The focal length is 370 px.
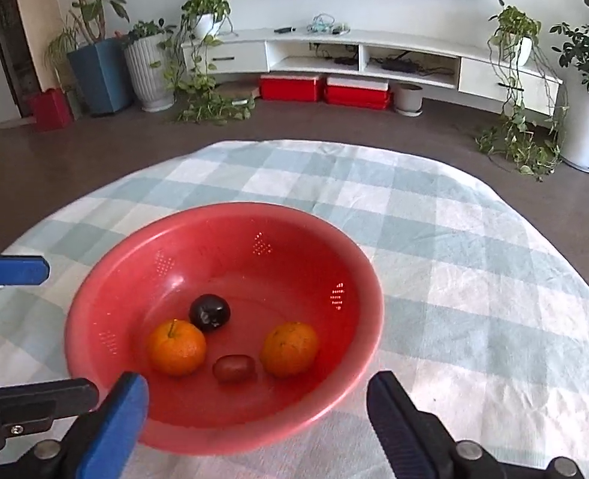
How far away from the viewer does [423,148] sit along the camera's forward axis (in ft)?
5.130

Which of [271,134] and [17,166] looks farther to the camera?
[17,166]

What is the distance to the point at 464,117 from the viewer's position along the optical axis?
6.217ft

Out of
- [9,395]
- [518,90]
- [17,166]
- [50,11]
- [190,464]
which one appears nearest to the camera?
[9,395]

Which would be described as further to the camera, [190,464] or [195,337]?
[195,337]

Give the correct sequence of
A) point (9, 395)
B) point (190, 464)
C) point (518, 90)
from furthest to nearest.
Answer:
point (518, 90), point (190, 464), point (9, 395)

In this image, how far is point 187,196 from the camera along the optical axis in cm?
40.7

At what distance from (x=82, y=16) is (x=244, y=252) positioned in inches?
100.24

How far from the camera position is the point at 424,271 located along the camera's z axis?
30.3 cm

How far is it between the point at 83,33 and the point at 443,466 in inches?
114.01

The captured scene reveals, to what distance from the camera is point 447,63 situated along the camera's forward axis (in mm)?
1737

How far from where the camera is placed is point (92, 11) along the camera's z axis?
70.48 inches

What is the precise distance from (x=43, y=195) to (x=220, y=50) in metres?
1.212

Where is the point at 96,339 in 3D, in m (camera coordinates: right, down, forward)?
(-0.124, 0.061, 0.200)

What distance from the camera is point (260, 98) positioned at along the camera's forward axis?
6.984ft

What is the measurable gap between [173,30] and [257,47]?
2.104 feet

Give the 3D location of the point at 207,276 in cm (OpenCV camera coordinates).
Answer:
(-7.1, 3.0, 29.2)

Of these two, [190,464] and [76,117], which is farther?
[76,117]

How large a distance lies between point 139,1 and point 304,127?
1.501m

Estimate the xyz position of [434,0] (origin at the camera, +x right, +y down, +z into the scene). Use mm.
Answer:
(791, -1320, 1602)

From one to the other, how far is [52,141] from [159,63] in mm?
942

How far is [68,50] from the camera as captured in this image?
6.796ft

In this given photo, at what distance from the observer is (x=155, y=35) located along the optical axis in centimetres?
184.9
